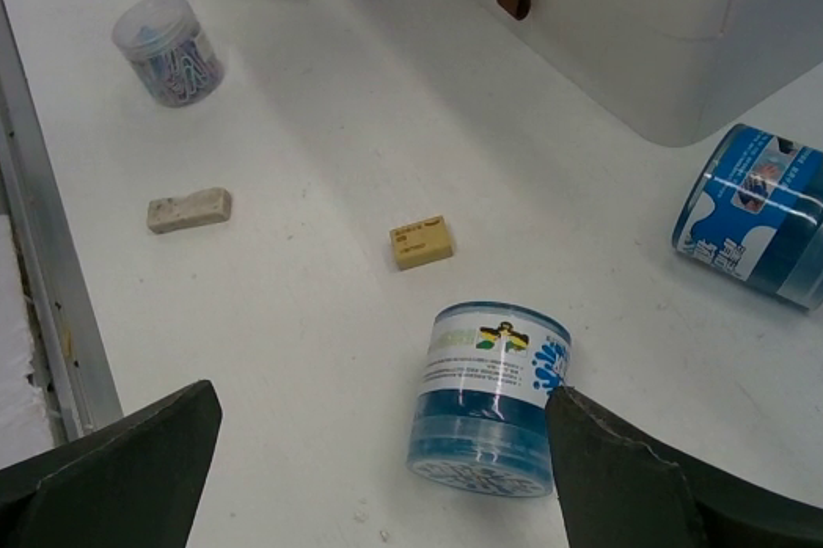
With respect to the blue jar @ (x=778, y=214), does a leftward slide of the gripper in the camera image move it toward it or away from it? away from it
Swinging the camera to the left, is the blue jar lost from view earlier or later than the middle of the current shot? earlier
